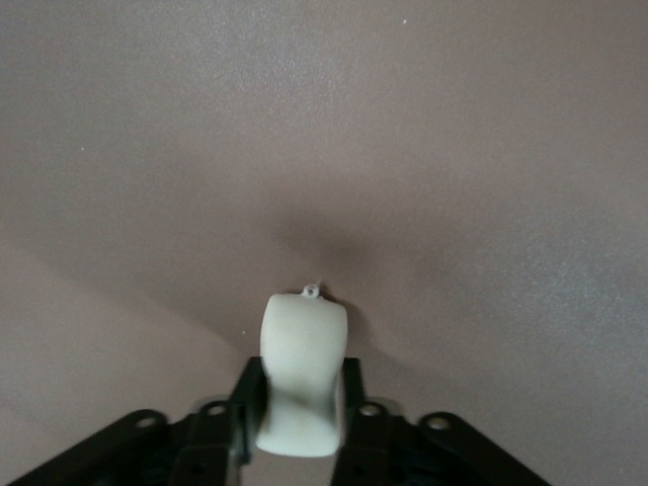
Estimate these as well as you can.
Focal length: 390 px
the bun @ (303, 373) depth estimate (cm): 14.7
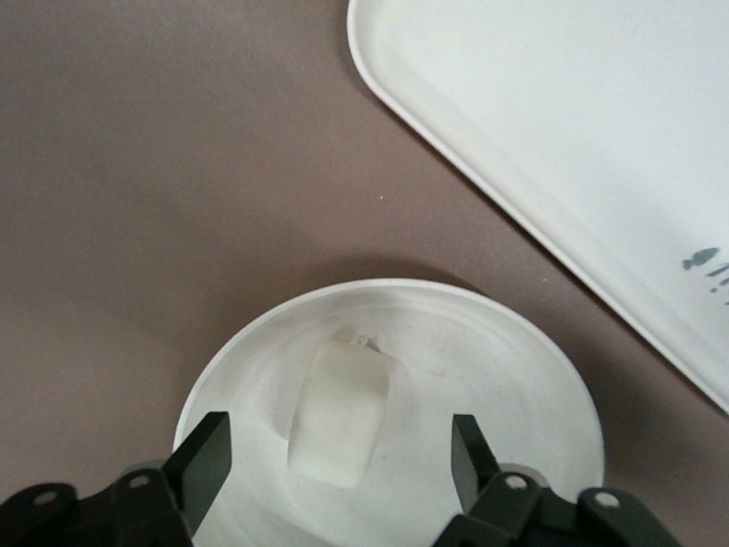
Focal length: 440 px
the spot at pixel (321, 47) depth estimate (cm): 18.1
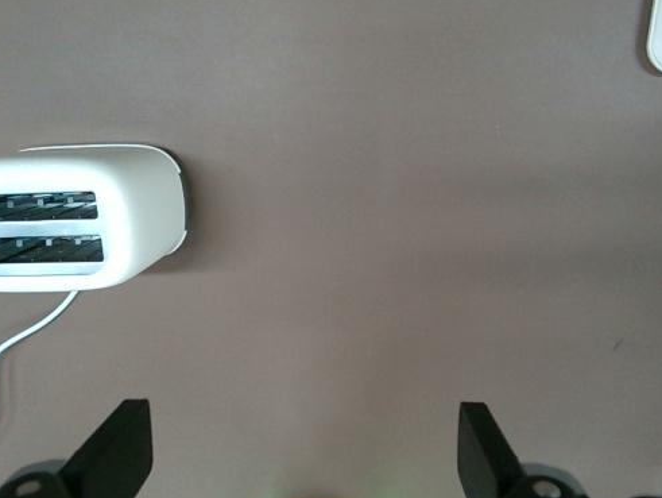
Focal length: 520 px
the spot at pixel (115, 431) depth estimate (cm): 13.1
